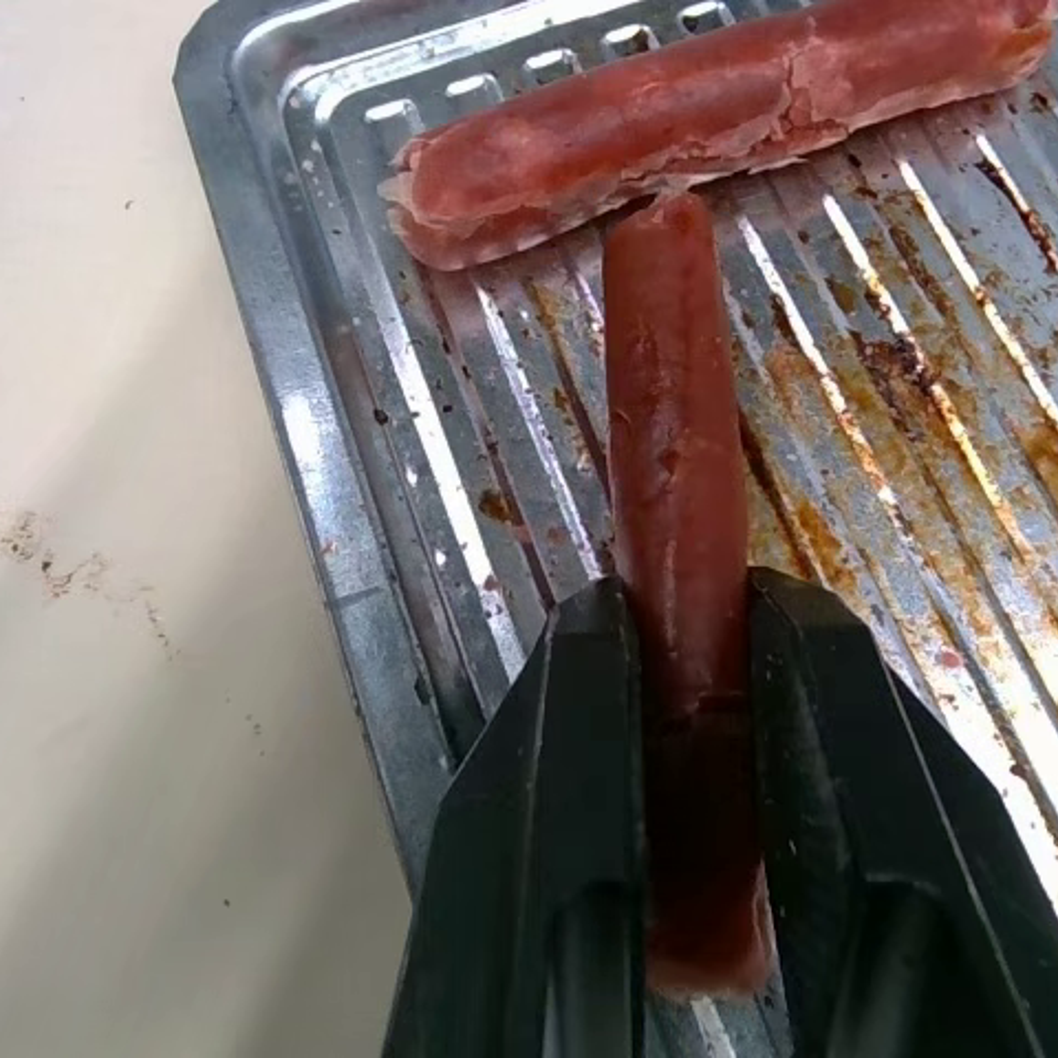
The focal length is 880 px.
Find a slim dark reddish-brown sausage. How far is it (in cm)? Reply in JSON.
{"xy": [675, 510], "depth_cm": 9.6}
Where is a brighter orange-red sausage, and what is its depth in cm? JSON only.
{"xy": [704, 124], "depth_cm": 12.0}
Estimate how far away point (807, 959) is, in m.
0.067
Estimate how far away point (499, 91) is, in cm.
13.7
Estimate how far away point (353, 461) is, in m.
0.110
